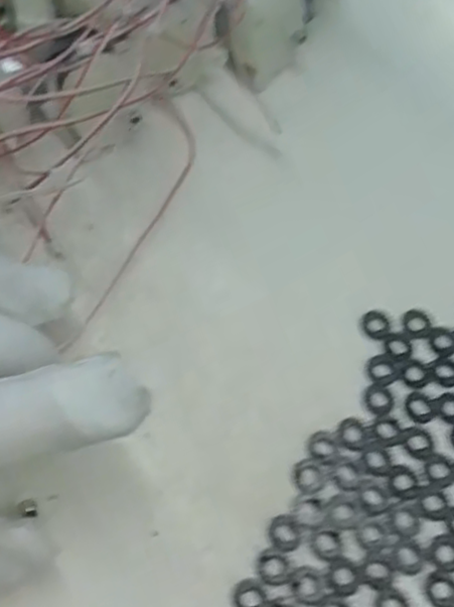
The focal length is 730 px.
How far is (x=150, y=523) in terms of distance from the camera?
0.730 ft

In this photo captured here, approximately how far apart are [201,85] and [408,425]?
15.2 centimetres

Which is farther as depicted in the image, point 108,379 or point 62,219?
point 62,219

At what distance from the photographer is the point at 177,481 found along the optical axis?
0.229m

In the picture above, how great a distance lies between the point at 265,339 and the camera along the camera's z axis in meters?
0.254

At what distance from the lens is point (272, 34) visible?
281mm

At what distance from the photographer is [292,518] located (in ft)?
0.741

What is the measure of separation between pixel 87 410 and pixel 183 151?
0.423 feet

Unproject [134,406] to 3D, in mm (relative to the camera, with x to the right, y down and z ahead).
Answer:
(-24, 27, 191)

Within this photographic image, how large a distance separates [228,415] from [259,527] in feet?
0.117

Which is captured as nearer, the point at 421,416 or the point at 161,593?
the point at 161,593

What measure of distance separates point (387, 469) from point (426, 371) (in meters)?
0.036

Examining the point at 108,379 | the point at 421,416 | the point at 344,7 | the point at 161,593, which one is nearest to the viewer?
the point at 108,379

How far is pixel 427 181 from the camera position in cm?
27.7

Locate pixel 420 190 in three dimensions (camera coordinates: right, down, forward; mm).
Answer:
(72, -43, 276)

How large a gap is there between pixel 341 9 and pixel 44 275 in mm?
156

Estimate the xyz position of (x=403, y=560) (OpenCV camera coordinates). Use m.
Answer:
(0.051, 0.075, 0.223)

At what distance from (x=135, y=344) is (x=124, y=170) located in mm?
71

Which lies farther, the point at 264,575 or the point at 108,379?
the point at 264,575

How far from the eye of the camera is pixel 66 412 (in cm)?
18.7

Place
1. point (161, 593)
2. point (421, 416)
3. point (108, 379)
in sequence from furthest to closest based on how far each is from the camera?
point (421, 416), point (161, 593), point (108, 379)

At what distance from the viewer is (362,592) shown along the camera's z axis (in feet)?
0.715

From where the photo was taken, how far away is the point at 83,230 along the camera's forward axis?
0.263 m
